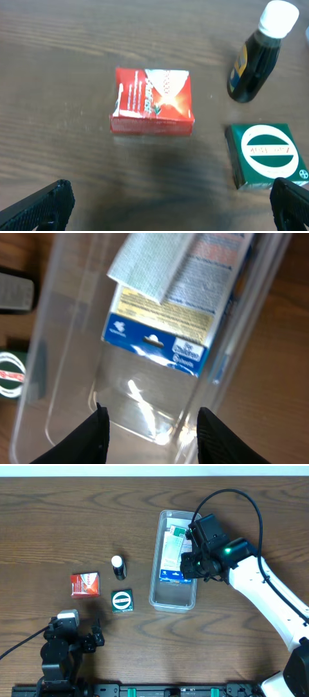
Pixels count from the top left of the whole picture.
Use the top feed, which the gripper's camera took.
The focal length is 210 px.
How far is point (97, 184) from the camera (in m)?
0.195
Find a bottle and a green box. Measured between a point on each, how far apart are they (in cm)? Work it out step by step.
Bottle: pixel (259, 55), depth ≈ 21.4 cm
Green box: pixel (268, 156), depth ≈ 19.9 cm
Offset across the image ≈ 10.2 cm
Depth offset = 21.4 − 19.9 = 1.5 cm
Distance = √(offset across the image² + depth offset²) = √(10.2² + 1.5²) = 10.3 cm
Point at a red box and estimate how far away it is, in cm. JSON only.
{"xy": [152, 101], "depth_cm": 21.5}
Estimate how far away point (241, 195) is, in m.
0.201
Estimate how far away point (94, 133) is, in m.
0.225
